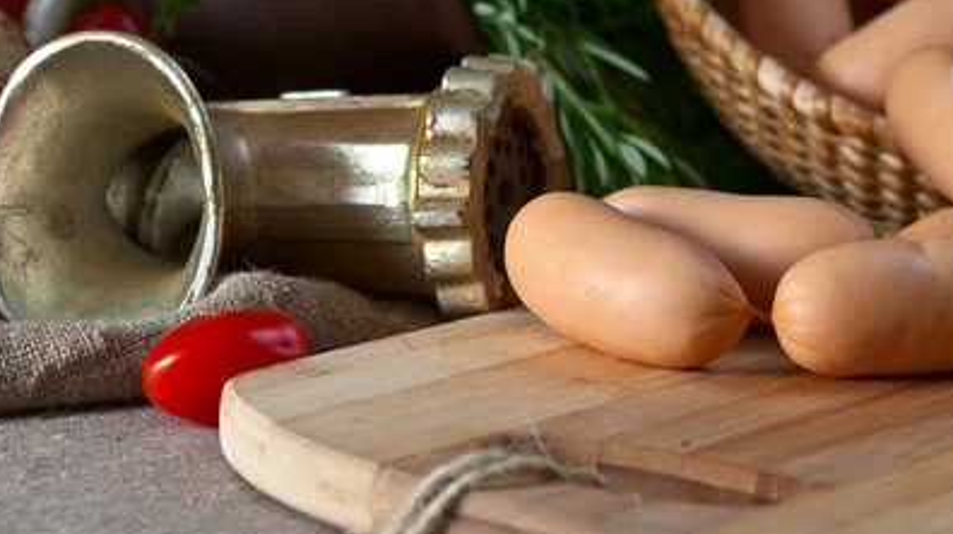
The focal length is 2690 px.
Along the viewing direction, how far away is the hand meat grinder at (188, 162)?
About 93.9 centimetres from the camera.
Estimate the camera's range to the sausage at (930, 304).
Approximately 75.4 centimetres.
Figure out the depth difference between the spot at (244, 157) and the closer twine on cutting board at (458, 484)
It's 22.7 centimetres deeper.
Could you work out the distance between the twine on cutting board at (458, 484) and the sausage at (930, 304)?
The distance is about 15.5 centimetres.
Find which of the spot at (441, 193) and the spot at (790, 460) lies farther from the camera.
I think the spot at (441, 193).
